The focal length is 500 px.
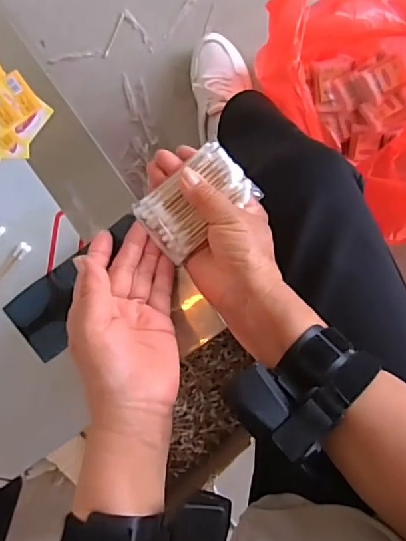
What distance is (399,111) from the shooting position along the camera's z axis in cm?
74.2

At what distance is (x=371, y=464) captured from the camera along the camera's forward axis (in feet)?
1.030

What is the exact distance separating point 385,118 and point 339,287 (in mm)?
479

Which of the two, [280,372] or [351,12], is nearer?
[280,372]

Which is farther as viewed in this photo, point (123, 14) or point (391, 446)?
point (123, 14)

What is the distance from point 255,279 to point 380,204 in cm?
40.0

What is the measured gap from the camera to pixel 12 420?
44.6cm

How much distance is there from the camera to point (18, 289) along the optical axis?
440 mm

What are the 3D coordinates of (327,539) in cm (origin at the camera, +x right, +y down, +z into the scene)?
(8.4, 17.9, 33.3)

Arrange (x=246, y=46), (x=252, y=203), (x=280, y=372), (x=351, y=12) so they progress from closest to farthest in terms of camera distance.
(x=280, y=372), (x=252, y=203), (x=351, y=12), (x=246, y=46)

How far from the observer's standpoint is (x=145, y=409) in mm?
333

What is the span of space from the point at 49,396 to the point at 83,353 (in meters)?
0.130

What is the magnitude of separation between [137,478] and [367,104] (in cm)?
65.6

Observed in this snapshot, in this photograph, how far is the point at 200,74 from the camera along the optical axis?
0.797 m

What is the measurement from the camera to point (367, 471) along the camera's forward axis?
1.046 feet

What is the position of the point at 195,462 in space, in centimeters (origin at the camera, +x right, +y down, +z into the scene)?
(-1.0, 31.7, 84.6)

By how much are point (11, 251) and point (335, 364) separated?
0.282m

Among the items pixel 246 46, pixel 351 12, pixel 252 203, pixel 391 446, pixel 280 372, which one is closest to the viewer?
pixel 391 446

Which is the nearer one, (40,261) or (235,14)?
(40,261)

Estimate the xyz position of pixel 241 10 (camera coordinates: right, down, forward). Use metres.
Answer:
(0.068, -0.448, 0.842)

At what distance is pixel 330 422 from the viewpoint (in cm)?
31.4

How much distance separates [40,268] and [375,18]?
517 mm

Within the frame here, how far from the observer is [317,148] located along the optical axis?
0.430 metres
